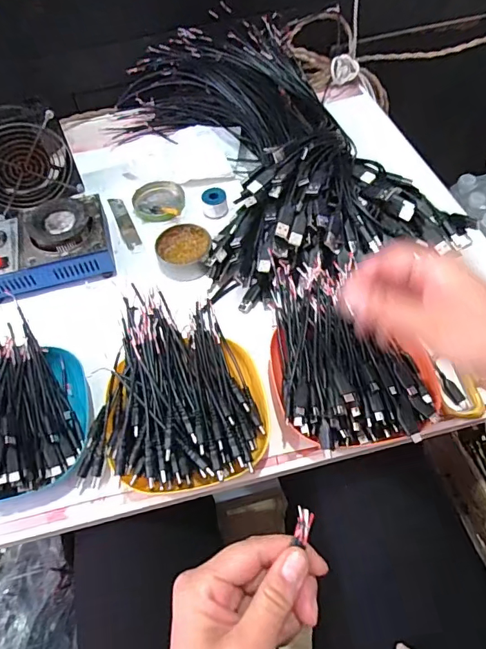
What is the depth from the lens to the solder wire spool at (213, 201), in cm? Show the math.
Edge pixels: (214, 187), (214, 219)
Physical span across the view ≈ 4.0 cm
Span in the image = 219 − 187 = 32 px
Focal length ≈ 460 px
Distance from the camera = focal length × physical span ÷ span in the image = 460 × 4.0 ÷ 32 = 57.5 cm
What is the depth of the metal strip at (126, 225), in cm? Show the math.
Edge pixels: (113, 198), (136, 249)
Physical span across the view ≈ 7.0 cm
Span in the image = √((136 − 113)² + (249 − 198)²) = 56 px
Distance from the camera = focal length × physical span ÷ span in the image = 460 × 7.0 ÷ 56 = 57.5 cm
